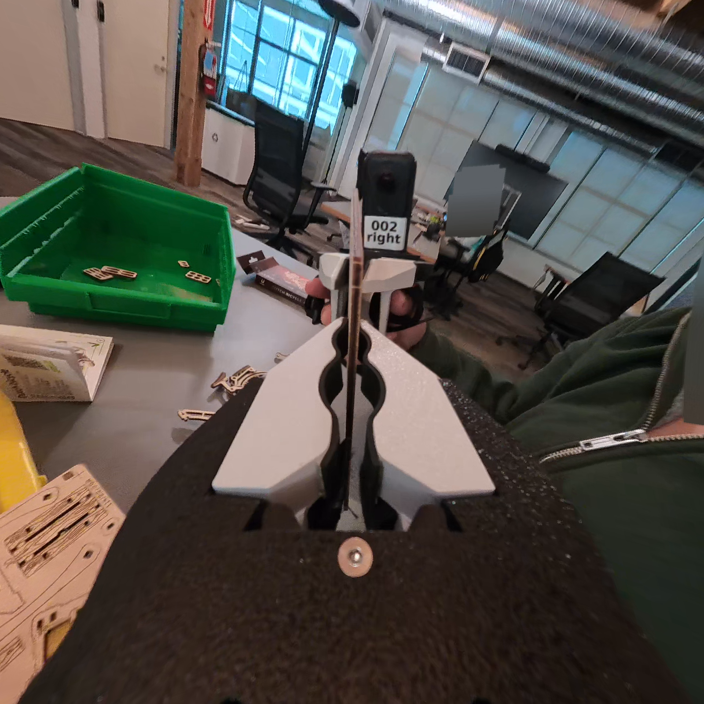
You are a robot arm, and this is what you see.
range to pixel (612, 329)	30.6 cm
larger camera distance pixel (477, 447) or pixel (118, 48)	pixel (118, 48)
depth to pixel (521, 188)	482.1 cm
farthest of pixel (292, 32) and pixel (74, 341)	pixel (292, 32)
pixel (75, 293) distance from viewpoint	31.2 cm
